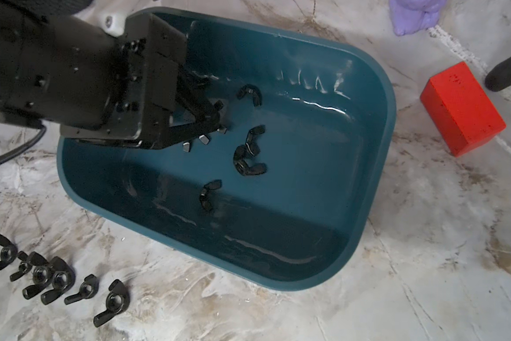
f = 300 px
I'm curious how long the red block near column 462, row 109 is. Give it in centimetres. Roughly 6.0 centimetres at its longest.
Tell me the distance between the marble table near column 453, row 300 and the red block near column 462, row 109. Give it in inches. About 5.2 inches apart.
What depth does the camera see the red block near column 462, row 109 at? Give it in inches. I'd estimate 8.6 inches.
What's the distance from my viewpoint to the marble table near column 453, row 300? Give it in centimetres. Looks like 22.0 centimetres.
